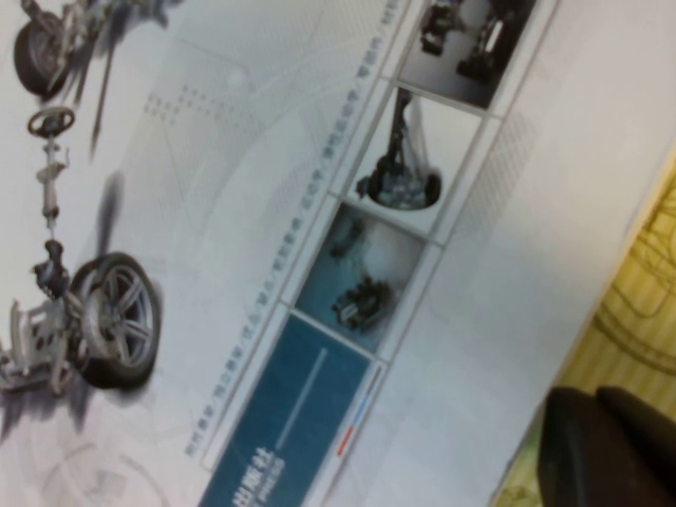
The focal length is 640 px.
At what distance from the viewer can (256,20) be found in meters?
0.16

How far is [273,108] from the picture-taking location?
0.16m

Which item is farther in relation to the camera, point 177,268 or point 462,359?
point 177,268

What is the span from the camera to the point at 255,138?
15.8 cm

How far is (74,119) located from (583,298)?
0.14 meters

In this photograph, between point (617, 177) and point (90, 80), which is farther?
point (90, 80)

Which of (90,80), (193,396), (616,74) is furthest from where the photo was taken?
(90,80)

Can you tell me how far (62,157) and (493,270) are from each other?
4.93 inches

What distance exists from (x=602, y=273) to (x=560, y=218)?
1.3 centimetres

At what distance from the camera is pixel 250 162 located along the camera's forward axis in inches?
6.21

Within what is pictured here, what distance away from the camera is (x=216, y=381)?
0.15 metres

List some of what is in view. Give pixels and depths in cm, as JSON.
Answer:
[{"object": "cover", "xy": [316, 211], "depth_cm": 14.9}]

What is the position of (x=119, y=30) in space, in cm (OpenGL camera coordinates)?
(-6.0, 6.5, -17.8)

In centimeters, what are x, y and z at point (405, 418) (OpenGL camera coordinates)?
(1.5, -3.2, -13.6)

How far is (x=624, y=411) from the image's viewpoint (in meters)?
0.10

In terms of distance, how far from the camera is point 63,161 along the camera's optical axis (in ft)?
0.60

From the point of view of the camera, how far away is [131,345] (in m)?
0.16

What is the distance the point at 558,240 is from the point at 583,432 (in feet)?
0.14
